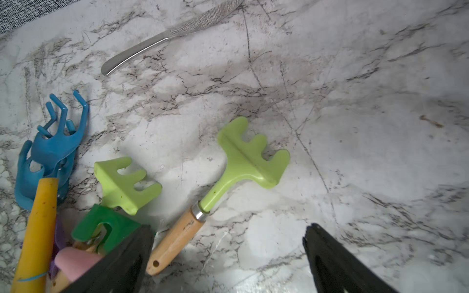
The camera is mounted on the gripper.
[request] What's the offset between my fingertips and the yellow handle @ (38, 243), per axis of my own frame? No need to be exact. Reply in plain English.
[reply] Using the gripper's own axes, the move from the fingertips to the yellow handle @ (38, 243) is 9 inches left, 4 inches down and 2 inches forward.
[request] I want to know the distance between the gripper fingertips and the lime-green rake @ (246, 165). No need to be exact. Reply in plain English.
[reply] The straight-line distance between the gripper tips and the lime-green rake @ (246, 165) is 3 inches.
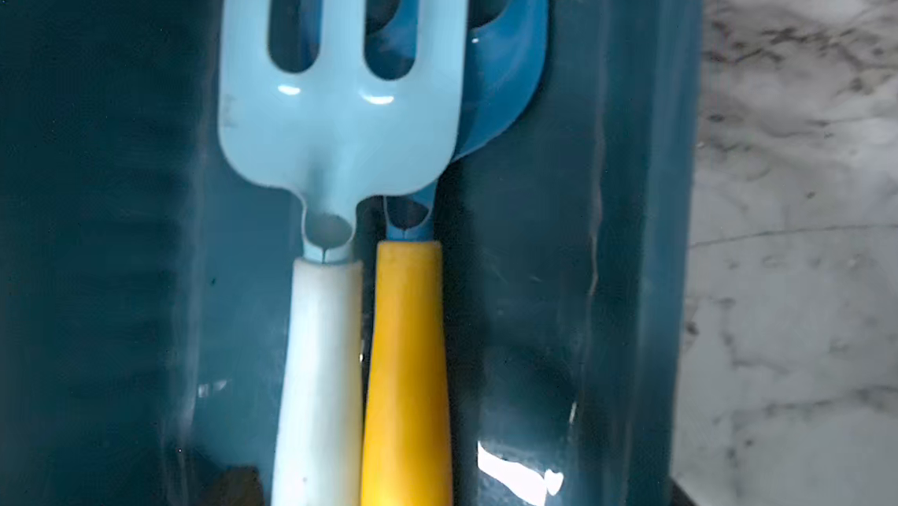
[request] What's the offset between my fingertips and the dark teal storage box @ (125, 254), per axis of my own frame? No need to be exact. Reply in plain English.
[reply] Using the gripper's own axes, the move from the fingertips to the dark teal storage box @ (125, 254) is 4 inches left, 0 inches up and 3 inches forward.
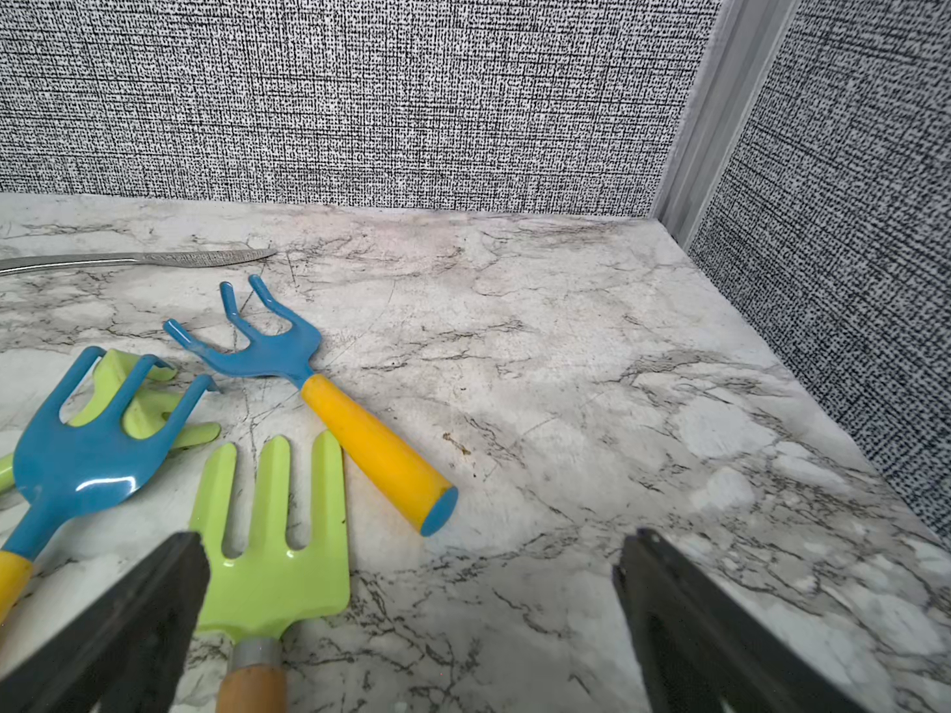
[request] What's the offset between my fingertips and the lime-green rake @ (274, 587), per axis of my own frame? No need to be exact. Reply in plain English.
[reply] Using the gripper's own axes, the move from the fingertips to the lime-green rake @ (274, 587) is 2 inches left, 3 inches down and 2 inches forward.
